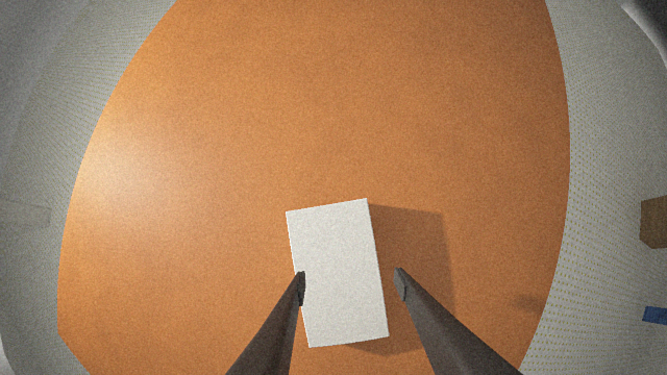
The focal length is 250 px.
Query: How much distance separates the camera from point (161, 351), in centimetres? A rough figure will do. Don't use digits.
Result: twenty-one centimetres
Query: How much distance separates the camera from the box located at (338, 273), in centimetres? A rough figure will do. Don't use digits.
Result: nineteen centimetres
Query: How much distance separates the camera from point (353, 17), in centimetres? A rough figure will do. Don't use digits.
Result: twenty-seven centimetres
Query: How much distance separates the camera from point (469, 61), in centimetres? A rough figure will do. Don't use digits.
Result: twenty-five centimetres
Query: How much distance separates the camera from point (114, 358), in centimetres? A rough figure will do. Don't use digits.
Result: twenty centimetres
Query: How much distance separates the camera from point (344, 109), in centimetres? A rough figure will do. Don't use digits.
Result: twenty-five centimetres
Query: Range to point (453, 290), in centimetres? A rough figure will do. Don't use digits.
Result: twenty-one centimetres
